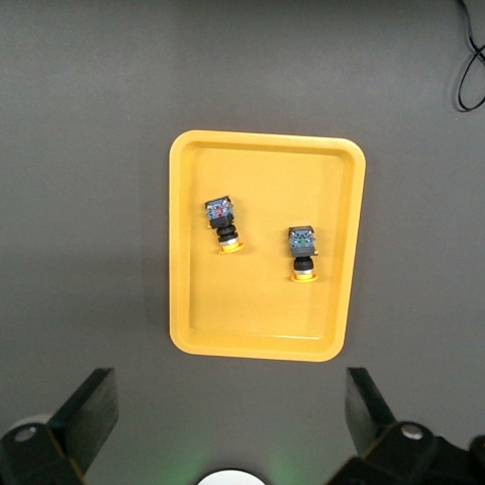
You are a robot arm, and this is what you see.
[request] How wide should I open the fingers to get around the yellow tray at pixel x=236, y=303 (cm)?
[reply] About 26.4 cm.
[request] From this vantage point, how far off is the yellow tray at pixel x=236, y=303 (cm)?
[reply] Maybe 61.0 cm.
